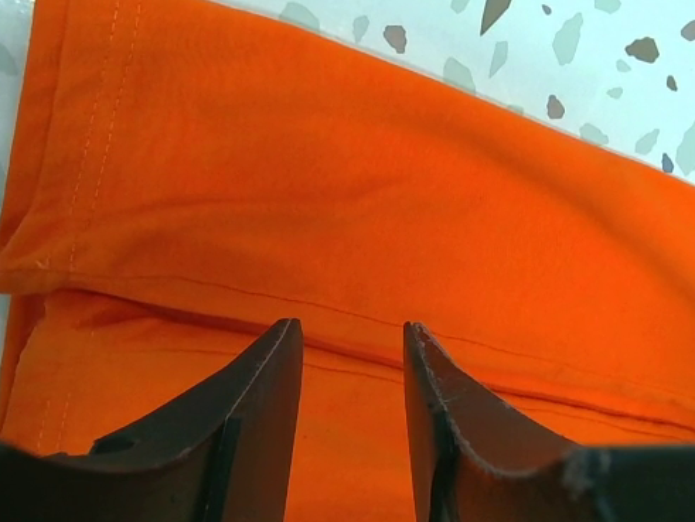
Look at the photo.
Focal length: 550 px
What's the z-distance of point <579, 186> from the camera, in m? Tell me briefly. Measured from the camera, point <579, 186> is 0.237m away.
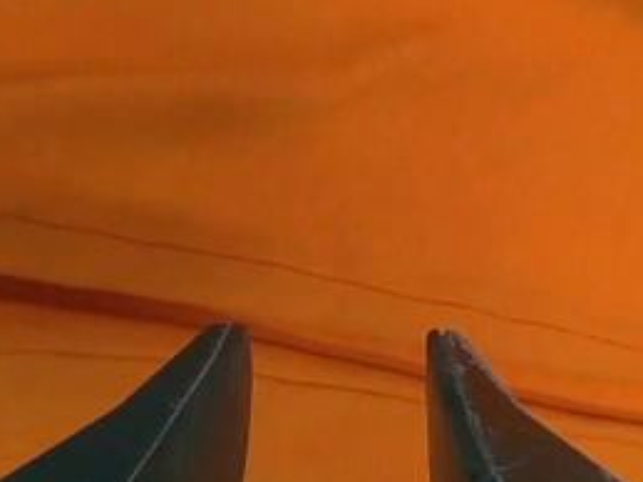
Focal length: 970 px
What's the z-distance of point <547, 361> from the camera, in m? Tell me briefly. Measured from the camera, point <547, 361> is 0.235m away.
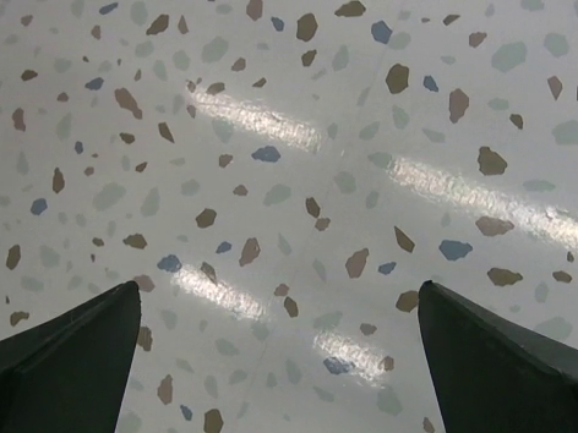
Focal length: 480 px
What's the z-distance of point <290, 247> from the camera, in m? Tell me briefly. Measured from the camera, point <290, 247> is 0.318m away.
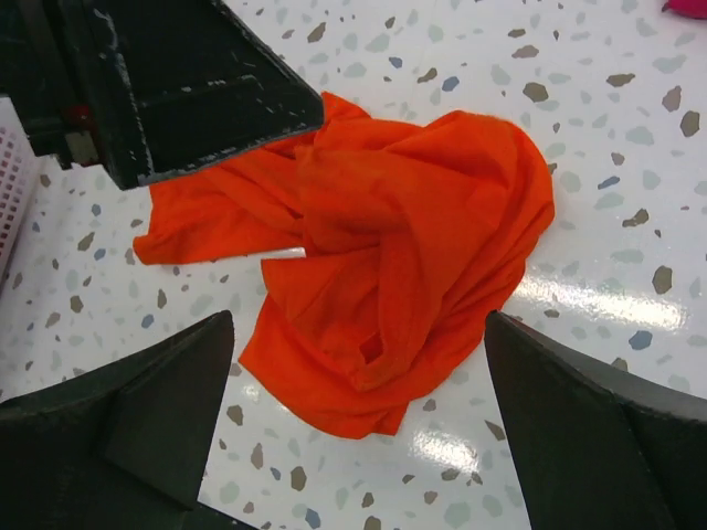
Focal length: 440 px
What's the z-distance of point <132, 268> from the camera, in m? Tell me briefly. Measured from the camera, point <132, 268> is 0.440m away.
